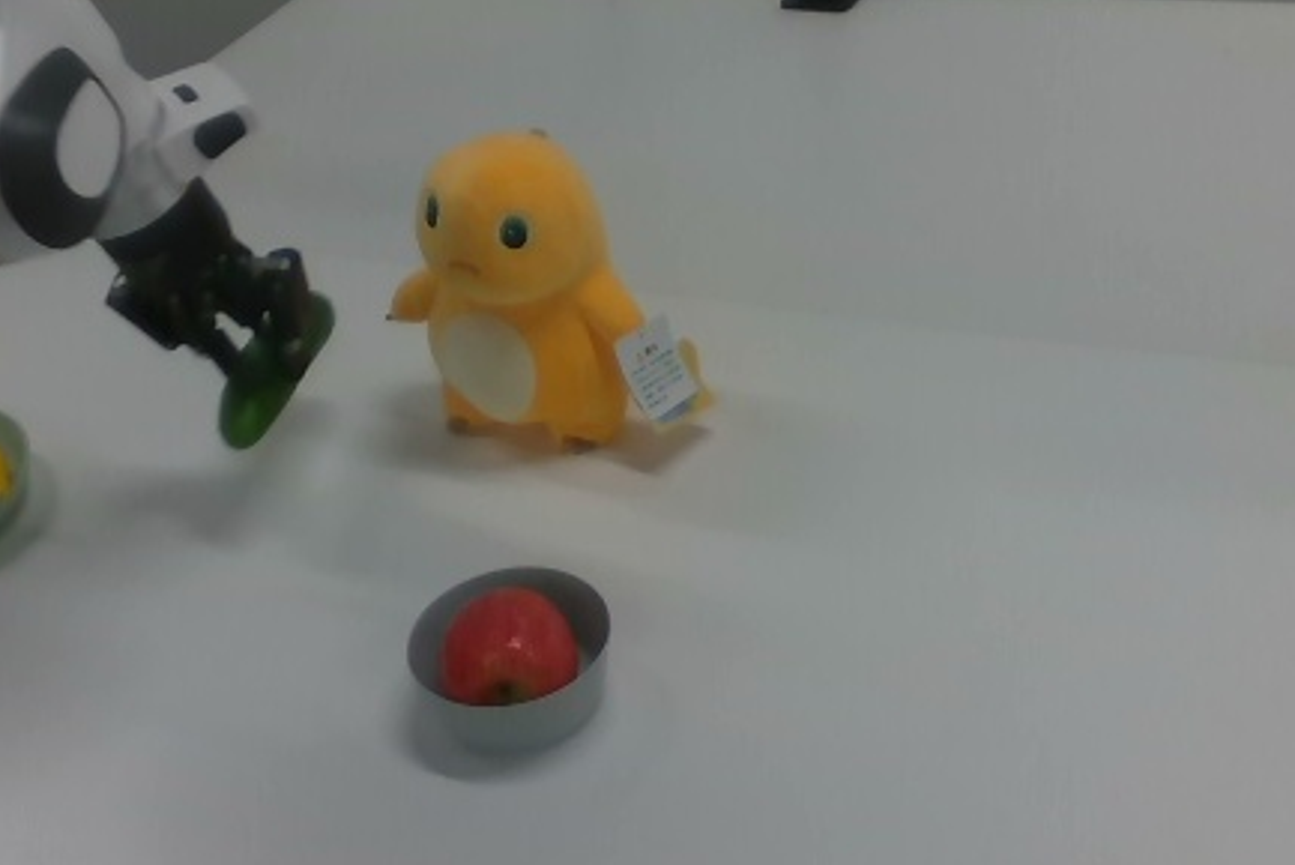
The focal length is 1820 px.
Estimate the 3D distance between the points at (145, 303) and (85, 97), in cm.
24.5
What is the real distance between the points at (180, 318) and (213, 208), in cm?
9.2
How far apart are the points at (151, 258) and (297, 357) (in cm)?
14.1
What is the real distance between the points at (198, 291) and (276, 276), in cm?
6.1
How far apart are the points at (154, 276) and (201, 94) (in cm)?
11.6
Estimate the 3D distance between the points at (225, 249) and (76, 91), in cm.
18.7
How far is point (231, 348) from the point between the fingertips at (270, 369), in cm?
3.0
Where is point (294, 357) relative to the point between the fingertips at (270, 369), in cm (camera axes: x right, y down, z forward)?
2.0, -0.8, -2.8
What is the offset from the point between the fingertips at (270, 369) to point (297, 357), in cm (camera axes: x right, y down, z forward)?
2.2, -0.8, -2.9
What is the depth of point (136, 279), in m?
1.115
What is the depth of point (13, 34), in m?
0.957
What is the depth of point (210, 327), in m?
1.211
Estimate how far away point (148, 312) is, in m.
1.190
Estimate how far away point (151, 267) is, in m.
1.102
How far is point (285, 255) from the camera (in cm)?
113.7
